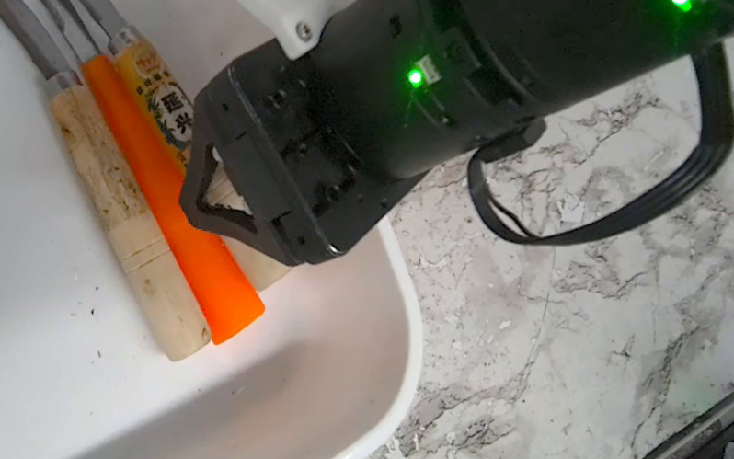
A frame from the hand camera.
* **camera range to the plain wooden sickle at 133,216:** 26.5cm
* **camera range to the point at 594,210:** 49.0cm
* **the point at 449,108 camera depth:** 17.5cm
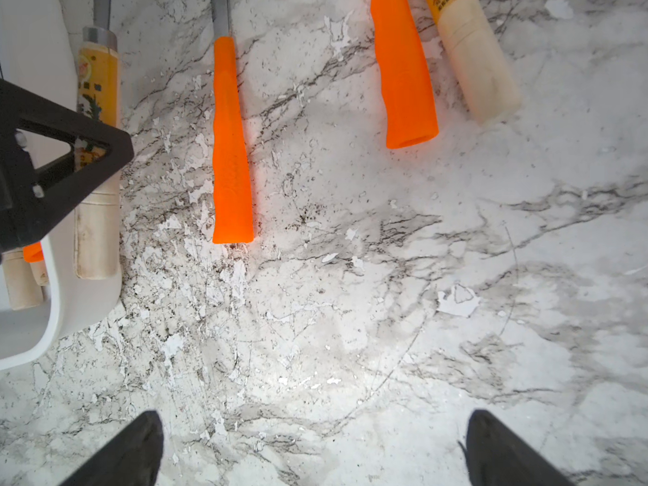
* **camera range to the point at 75,418:** 30.1cm
* **camera range to the orange sickle at 402,57:** 20.0cm
* **the wood-handled sickle at 473,47 camera depth:** 18.0cm
